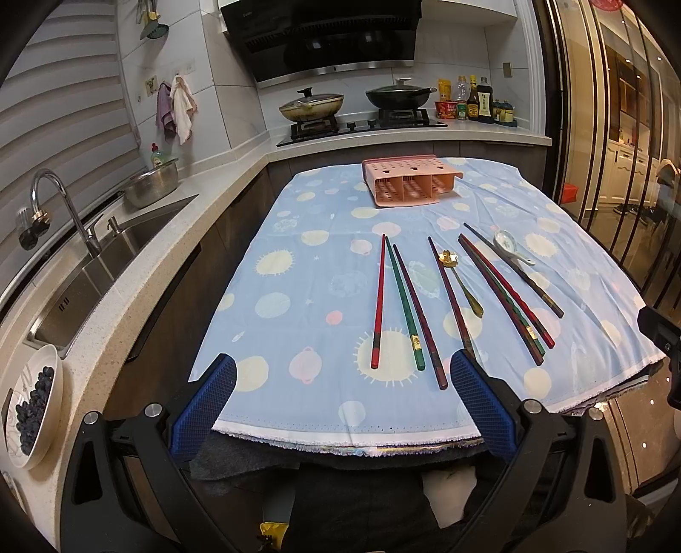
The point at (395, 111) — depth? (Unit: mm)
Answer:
roughly 1095 millimeters
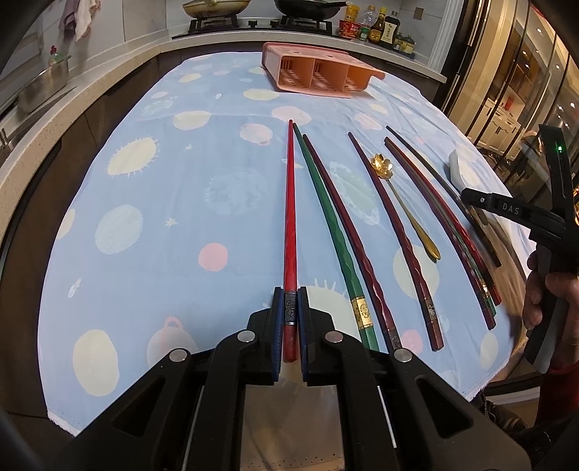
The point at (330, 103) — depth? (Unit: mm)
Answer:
roughly 289 millimeters
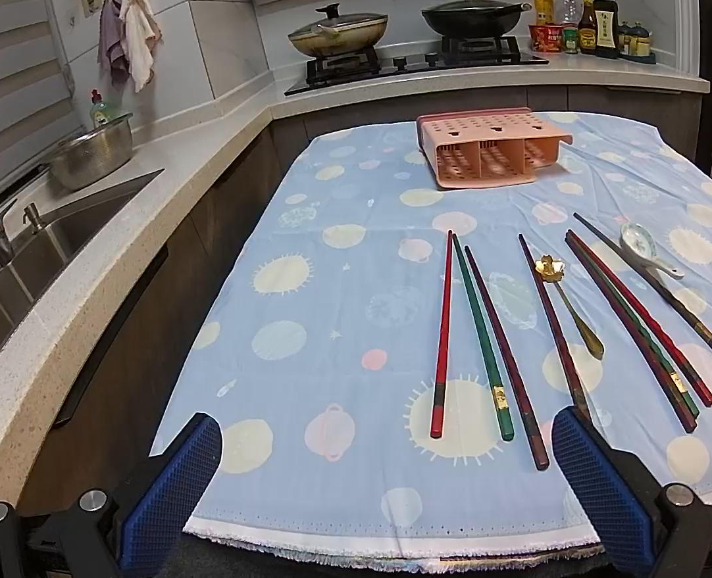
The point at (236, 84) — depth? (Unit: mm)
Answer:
roughly 1116 millimeters
